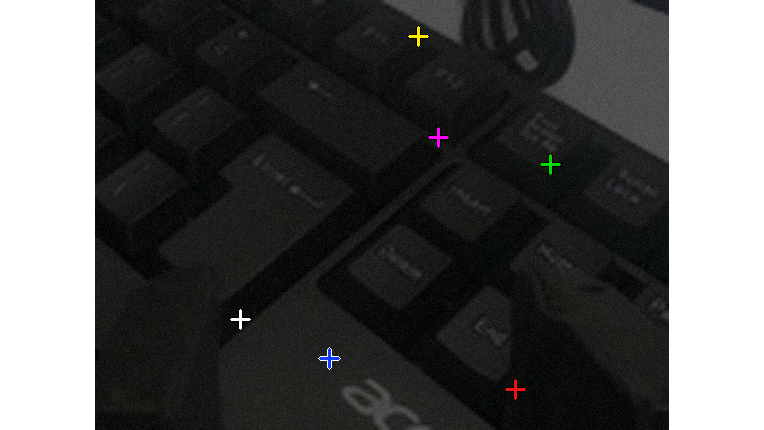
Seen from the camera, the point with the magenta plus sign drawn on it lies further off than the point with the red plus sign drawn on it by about 0.056 m.
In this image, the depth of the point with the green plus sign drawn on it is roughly 0.157 m.
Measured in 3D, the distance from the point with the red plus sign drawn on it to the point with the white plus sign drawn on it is 0.049 m.
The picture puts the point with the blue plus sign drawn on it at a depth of 0.134 m.
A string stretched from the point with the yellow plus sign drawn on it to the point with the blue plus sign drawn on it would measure 0.076 m.
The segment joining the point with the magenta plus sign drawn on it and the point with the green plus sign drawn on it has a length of 0.022 m.
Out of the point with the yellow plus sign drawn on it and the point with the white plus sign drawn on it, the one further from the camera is the point with the yellow plus sign drawn on it.
